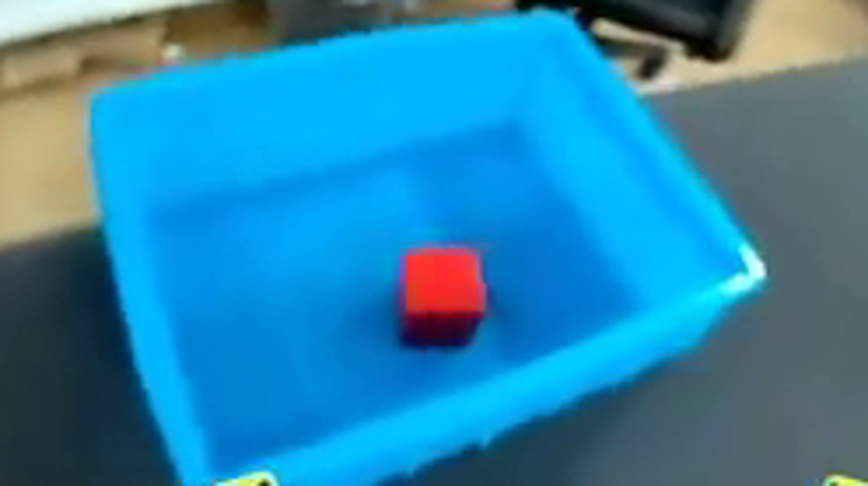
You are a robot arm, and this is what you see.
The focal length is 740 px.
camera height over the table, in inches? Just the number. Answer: 11
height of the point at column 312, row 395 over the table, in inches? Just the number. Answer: 0
